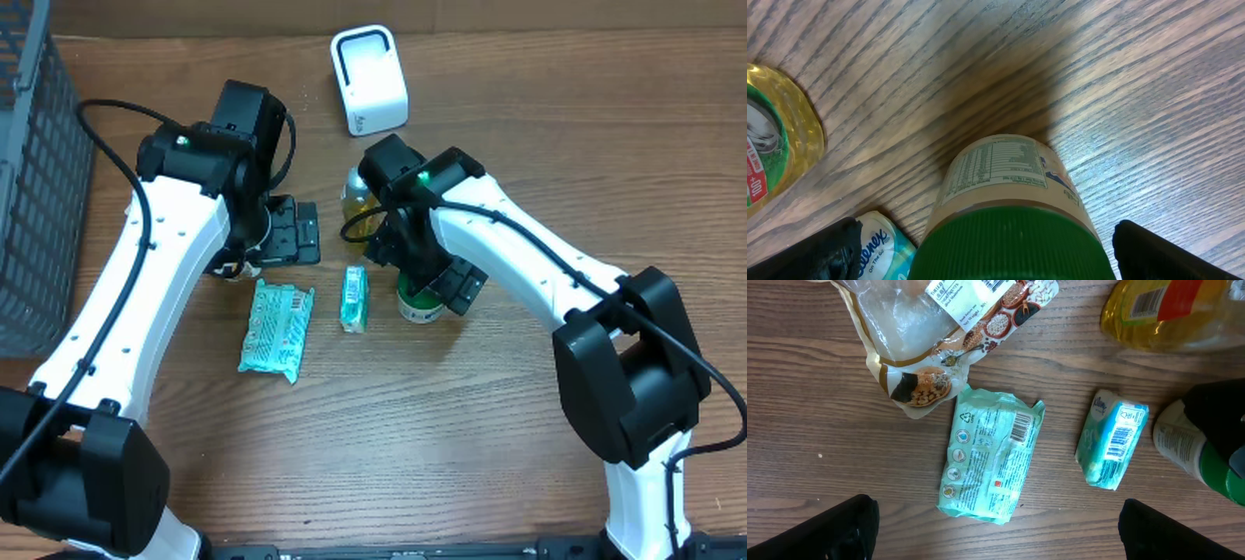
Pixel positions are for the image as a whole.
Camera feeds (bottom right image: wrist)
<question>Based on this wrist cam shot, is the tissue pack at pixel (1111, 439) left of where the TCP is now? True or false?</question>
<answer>false</answer>
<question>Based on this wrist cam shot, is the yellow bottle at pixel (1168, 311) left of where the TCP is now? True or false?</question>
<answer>false</answer>
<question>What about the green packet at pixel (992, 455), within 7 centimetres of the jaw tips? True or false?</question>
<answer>false</answer>
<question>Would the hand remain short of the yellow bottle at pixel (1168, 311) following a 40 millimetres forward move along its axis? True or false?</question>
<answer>true</answer>
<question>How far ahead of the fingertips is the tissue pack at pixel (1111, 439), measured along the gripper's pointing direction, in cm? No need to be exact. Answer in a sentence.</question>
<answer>The along-axis distance from the fingertips to the tissue pack at pixel (1111, 439) works out to 10 centimetres.</answer>
